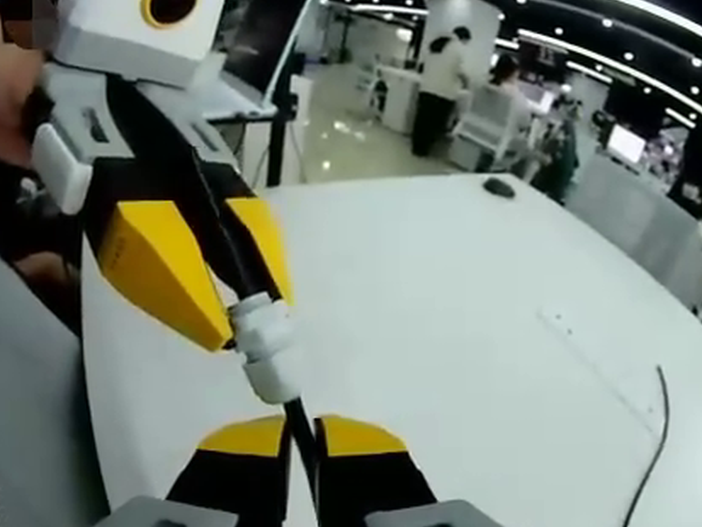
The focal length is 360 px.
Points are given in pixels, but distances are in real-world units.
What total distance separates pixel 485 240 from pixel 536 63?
123.41 inches

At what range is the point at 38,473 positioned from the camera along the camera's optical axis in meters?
0.156

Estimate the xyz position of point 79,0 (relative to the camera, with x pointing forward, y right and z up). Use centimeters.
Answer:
(7.7, -9.7, 9.9)

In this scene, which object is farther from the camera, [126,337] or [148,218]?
[126,337]

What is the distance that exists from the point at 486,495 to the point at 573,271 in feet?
1.814

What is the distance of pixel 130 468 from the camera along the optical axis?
0.209 m

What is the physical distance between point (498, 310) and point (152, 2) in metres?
0.519

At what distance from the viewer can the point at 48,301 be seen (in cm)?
45.9

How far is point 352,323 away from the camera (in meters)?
0.408

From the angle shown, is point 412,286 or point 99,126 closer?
point 99,126

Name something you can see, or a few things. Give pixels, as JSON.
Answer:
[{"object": "cable gland", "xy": [264, 337]}, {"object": "black cable", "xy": [300, 441]}]

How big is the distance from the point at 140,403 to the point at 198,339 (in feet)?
0.780

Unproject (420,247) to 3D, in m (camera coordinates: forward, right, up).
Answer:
(0.584, 0.115, 0.025)

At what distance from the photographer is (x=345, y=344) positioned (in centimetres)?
38.1

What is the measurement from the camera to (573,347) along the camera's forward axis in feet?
1.494

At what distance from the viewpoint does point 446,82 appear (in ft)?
9.710

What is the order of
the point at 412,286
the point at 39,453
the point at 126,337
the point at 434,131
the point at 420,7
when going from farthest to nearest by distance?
the point at 420,7 > the point at 434,131 > the point at 412,286 > the point at 126,337 > the point at 39,453

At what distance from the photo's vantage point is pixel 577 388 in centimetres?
39.0
